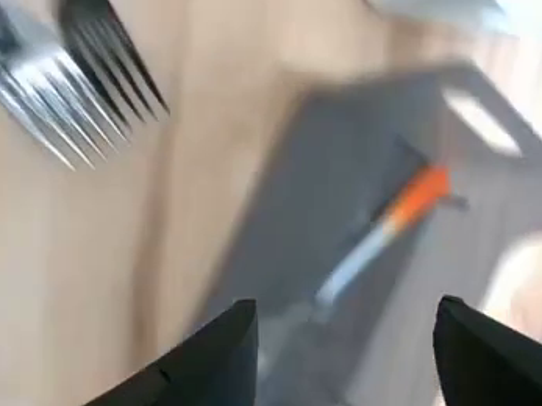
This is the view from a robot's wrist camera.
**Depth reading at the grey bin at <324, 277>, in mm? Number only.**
286

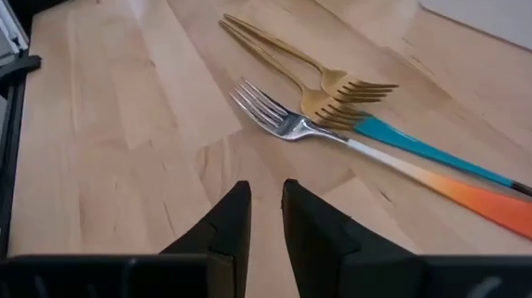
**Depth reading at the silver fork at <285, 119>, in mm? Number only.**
229

